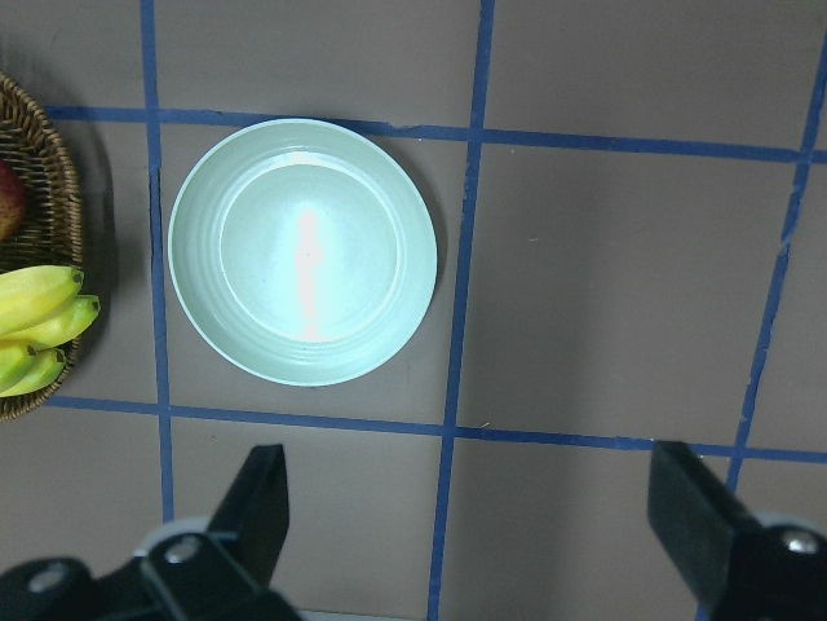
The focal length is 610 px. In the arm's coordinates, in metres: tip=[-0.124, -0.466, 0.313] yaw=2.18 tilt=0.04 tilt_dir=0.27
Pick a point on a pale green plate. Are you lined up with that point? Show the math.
Pale green plate: pixel (303, 246)
Spot straight below the gripper: (453, 260)
Error right in the image ≈ -0.113 m
Error up in the image ≈ 0.012 m
Image right, in the arm's axes = (cos(yaw), sin(yaw)) = (cos(2.18), sin(2.18)) = (-0.572, 0.820)
Image up, in the arm's axes = (-sin(yaw), cos(yaw)) = (-0.820, -0.572)
Move = error right × image right + error up × image up = -0.113 × (-0.572, 0.820) + 0.012 × (-0.820, -0.572) = (0.055, -0.100) m
Target = tip + move = (-0.124, -0.466) + (0.055, -0.100) = (-0.069, -0.566) m
Distance to move = √(0.055² + (-0.100)²) = 0.114 m
Lined up (within 0.02 m)? 0.114 ≥ 0.02, so no
